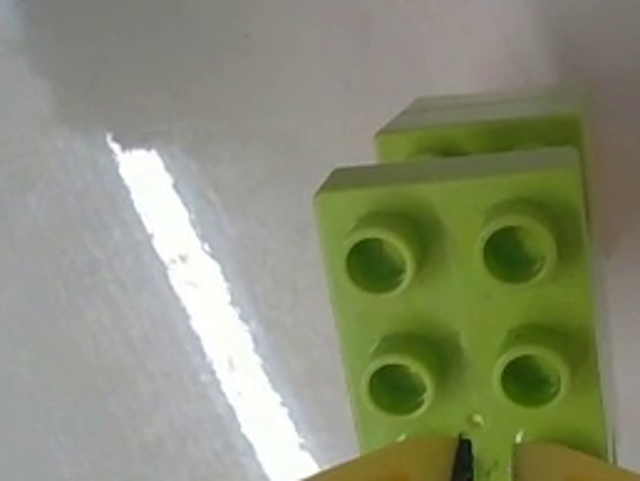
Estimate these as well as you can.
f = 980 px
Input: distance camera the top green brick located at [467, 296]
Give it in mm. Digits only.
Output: 117
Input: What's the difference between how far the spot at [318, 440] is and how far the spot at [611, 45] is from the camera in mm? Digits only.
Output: 47
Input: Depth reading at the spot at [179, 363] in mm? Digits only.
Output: 255
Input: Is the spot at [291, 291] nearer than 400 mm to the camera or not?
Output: yep
